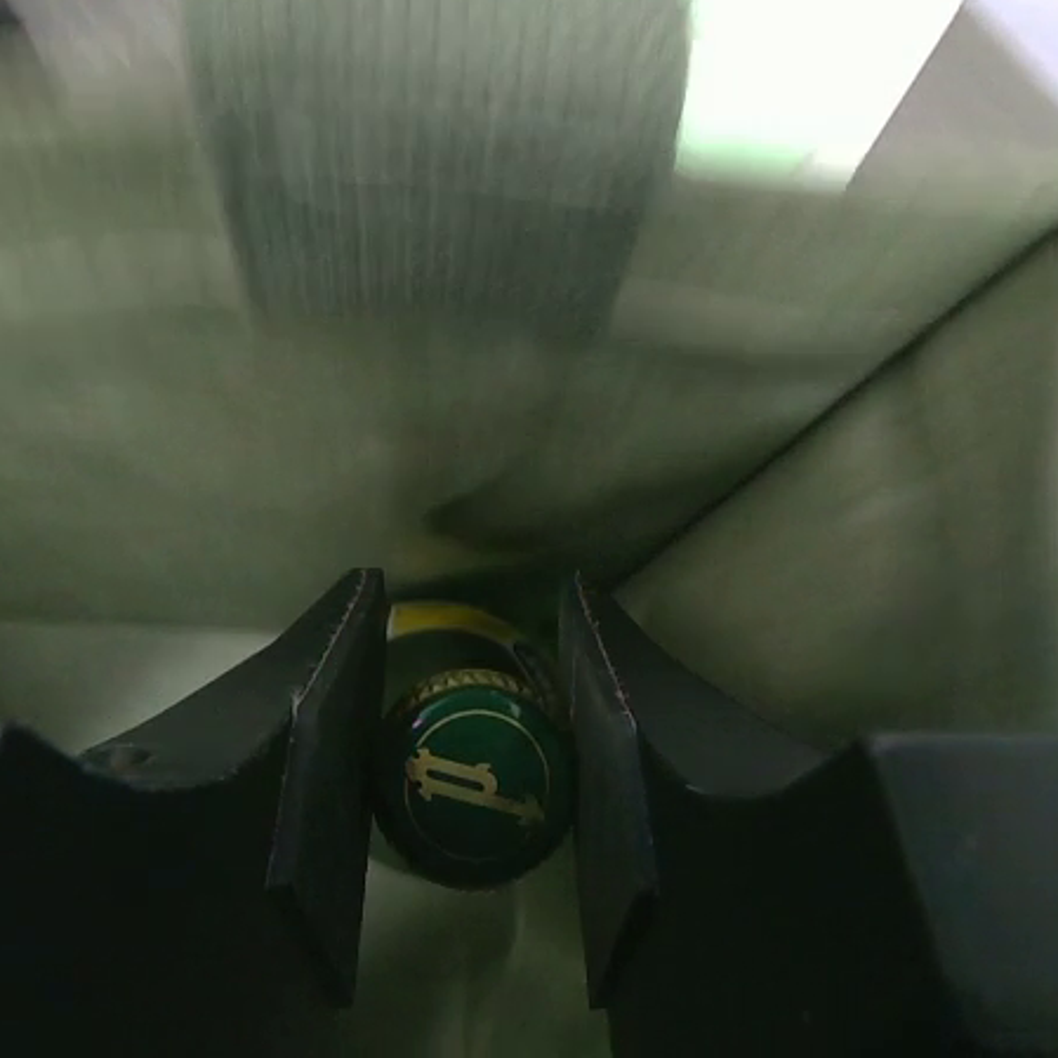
Quick check: width of the cap seen at (474, 774), in millimetres? Return JSON.

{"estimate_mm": 25}

Distance of the cap seen at (474, 774) from the lens, in millimetres? Return JSON.

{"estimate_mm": 113}

